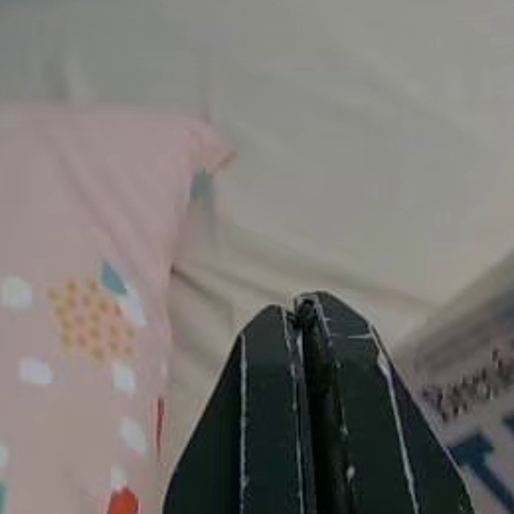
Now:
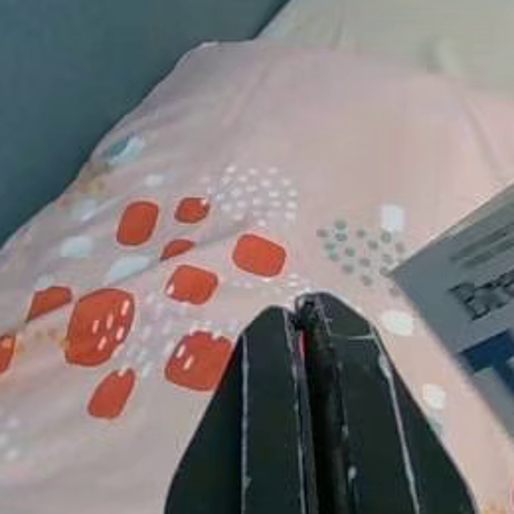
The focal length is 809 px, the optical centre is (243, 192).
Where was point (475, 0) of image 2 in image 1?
[98, 5]
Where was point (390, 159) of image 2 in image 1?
out of view
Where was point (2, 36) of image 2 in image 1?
out of view
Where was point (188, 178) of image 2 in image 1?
out of view
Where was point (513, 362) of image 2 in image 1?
moved
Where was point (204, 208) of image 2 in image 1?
out of view
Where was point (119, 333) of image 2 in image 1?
out of view
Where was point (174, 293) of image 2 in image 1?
out of view
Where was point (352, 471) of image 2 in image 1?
on the gripper
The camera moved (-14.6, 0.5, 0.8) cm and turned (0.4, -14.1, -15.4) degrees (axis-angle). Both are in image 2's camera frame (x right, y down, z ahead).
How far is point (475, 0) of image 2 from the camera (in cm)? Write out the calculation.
Match in image 1: (98, 5)
Lens distortion: small
Corrected for the turn = (98, 5) rotated by (-0.4, 14.1, 15.4) degrees = (350, 7)
Parallax in x = 350 - 475 = -125 px
Pixels from centre = 350 - 243 = 107 px
Depth = (focal length · move right - pixels from centre · move ahead) / parallax = (809 · (-14.6) - 107 · 0.8) / (-125) = (-11811.4 - 85.6) / (-125) = -11897 / (-125) = 95.2 cm
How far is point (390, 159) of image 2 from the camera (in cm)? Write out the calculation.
Match in image 1: out of view, so can't triangulate
Estimated depth ≈ 54.1 cm
